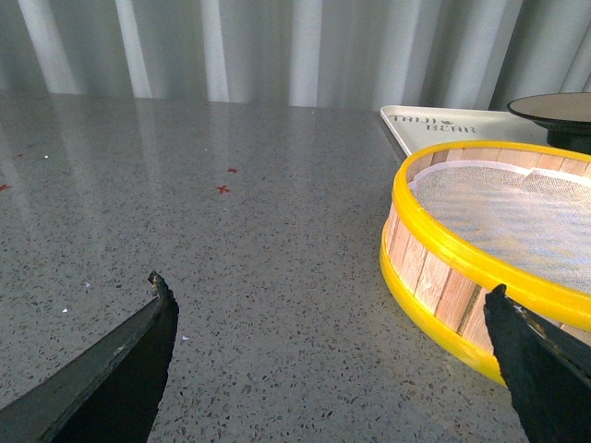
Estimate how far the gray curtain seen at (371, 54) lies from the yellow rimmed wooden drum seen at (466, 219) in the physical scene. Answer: 46.1 cm
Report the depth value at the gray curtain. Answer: 64.6 cm
